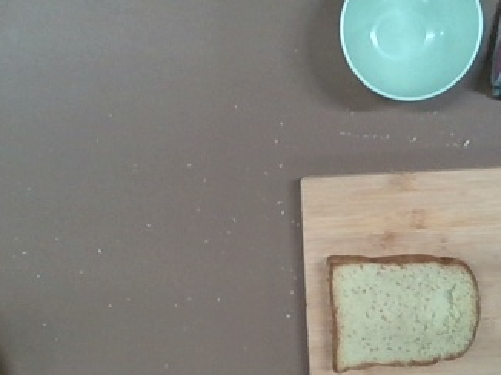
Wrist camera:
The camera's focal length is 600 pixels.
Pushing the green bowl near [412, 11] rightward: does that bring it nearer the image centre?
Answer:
no
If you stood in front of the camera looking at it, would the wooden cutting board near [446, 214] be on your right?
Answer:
no
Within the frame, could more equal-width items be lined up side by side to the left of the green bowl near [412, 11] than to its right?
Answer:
yes
